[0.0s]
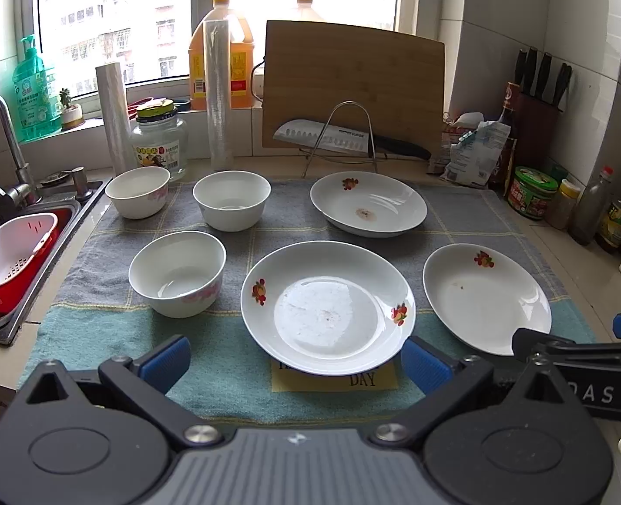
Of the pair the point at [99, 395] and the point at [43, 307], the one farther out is the point at [43, 307].
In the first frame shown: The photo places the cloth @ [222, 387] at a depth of 26.6 cm.
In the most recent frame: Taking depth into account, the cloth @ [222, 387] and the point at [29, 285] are 34.1 cm apart.
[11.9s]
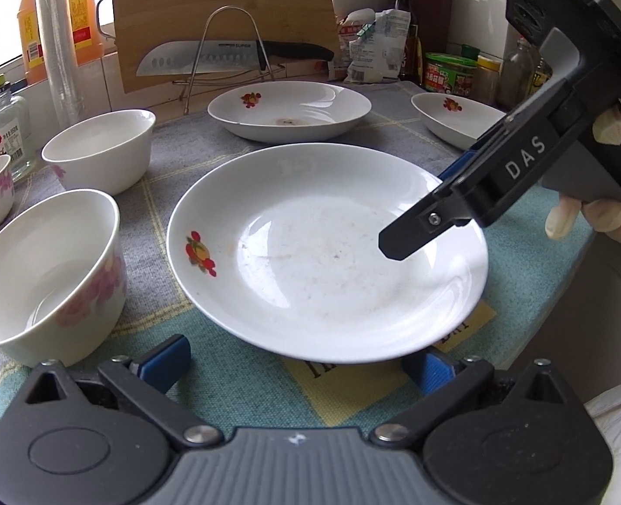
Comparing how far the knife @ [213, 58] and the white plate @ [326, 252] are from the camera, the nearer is the white plate.
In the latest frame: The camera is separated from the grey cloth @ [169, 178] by 26.2 cm.
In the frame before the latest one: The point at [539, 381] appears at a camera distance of 7.4 cm.
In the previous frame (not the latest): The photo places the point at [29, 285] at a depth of 33.3 cm.
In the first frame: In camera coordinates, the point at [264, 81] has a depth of 51.8 cm.
